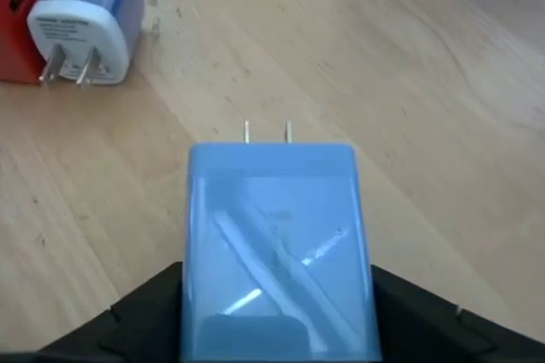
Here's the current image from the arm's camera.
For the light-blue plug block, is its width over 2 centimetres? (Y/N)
Y
